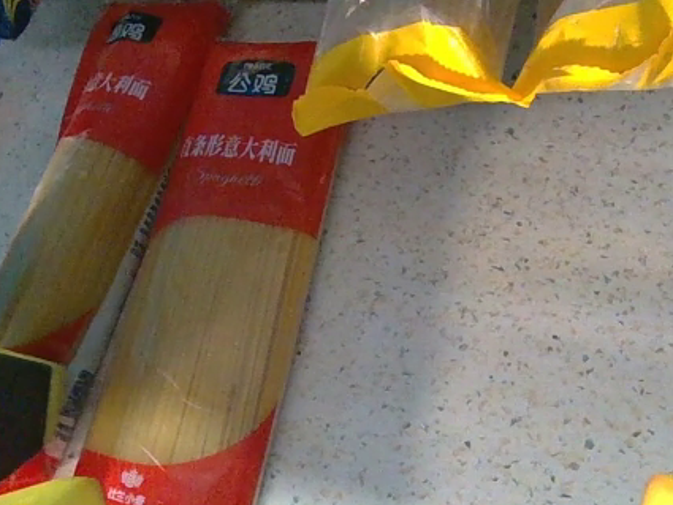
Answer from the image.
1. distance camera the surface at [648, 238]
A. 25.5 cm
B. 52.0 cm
A. 25.5 cm
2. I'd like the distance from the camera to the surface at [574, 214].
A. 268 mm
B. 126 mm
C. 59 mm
A. 268 mm
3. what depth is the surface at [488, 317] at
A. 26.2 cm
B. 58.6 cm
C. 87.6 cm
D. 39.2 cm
A. 26.2 cm
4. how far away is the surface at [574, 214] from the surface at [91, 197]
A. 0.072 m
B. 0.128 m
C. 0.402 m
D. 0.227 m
D. 0.227 m
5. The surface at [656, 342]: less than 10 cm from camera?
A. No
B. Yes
A. No
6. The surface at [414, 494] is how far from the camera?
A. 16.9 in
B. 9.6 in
B. 9.6 in
